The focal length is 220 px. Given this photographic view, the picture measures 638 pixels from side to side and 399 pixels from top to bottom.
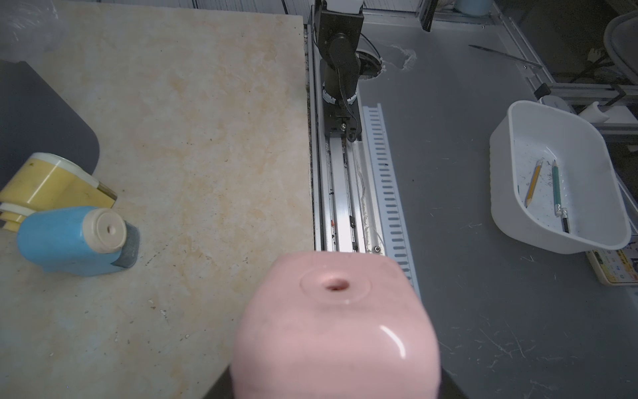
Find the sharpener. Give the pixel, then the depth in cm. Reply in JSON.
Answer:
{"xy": [334, 328], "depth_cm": 5.4}

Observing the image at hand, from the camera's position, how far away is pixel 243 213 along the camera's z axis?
0.307 meters

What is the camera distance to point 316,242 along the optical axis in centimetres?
30.4

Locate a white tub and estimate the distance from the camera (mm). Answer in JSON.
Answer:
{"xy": [559, 173], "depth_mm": 371}

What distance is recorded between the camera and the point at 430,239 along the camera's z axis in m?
0.316

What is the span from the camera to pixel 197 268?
0.278 meters

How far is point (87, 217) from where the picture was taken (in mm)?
227

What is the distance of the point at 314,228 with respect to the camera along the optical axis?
1.024ft

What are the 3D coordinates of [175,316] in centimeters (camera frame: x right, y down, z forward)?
(-17.5, 11.6, 25.9)

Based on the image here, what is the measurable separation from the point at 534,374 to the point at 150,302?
467mm

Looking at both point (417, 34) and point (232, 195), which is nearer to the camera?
point (232, 195)

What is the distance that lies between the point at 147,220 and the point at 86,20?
1.315 ft

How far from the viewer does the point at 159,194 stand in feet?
1.004

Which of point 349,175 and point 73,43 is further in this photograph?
point 73,43

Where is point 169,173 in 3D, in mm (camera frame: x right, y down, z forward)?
(-223, -49, 318)

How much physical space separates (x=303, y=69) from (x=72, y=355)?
0.481 m

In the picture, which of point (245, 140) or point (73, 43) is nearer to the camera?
point (245, 140)

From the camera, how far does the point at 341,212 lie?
0.322 metres

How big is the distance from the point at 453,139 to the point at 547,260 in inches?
8.47
